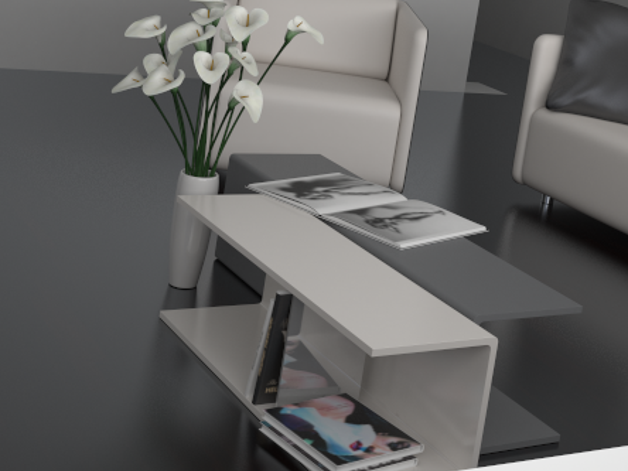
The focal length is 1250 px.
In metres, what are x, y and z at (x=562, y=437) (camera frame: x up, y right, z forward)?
(-0.45, 0.56, 2.94)

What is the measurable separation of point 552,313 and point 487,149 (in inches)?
120

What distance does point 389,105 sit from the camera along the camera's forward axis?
14.7 ft

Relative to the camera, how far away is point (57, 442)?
8.69 ft

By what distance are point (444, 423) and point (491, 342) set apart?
24cm

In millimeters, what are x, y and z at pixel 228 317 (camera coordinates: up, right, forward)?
(-199, -212, 3331)

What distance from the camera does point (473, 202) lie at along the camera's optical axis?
4809 mm

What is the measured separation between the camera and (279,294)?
2.76 metres

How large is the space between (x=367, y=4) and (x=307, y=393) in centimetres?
247

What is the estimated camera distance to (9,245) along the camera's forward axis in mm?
3688

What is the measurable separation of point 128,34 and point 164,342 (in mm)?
779

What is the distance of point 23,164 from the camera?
448cm

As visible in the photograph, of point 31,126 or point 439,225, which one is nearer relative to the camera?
point 439,225

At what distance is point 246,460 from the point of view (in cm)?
266

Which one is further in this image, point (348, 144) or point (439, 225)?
point (348, 144)

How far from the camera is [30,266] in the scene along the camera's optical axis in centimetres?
355

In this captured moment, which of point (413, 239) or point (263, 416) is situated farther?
point (413, 239)

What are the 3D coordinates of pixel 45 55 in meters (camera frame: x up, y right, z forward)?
(0.85, -1.27, 6.06)

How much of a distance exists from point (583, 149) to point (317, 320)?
2.08 m

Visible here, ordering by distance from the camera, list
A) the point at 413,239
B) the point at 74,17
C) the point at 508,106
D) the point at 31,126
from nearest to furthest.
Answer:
the point at 413,239 → the point at 31,126 → the point at 74,17 → the point at 508,106

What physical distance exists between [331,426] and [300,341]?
0.64ft

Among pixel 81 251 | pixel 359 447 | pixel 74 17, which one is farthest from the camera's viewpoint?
pixel 74 17

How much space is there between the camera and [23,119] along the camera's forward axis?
16.7ft
